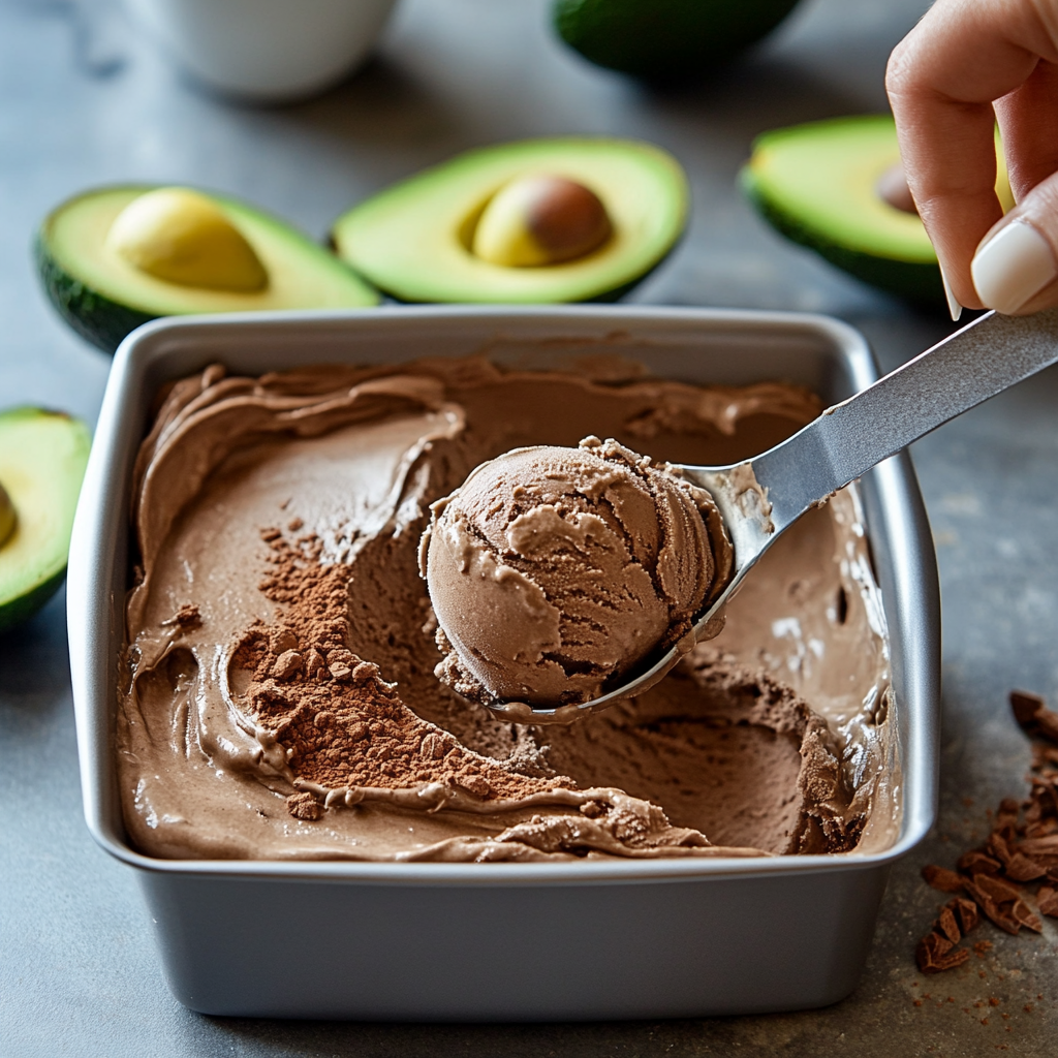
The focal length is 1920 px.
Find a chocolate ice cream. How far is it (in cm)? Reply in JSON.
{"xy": [355, 649], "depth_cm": 36.0}
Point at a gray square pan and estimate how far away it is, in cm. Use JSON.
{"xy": [507, 904], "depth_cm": 31.7}
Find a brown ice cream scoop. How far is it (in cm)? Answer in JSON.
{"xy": [566, 570], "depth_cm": 34.1}
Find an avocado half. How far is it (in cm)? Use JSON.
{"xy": [458, 195], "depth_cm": 47.4}
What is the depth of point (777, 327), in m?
0.402
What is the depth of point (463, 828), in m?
0.330
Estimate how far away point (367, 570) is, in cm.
37.3
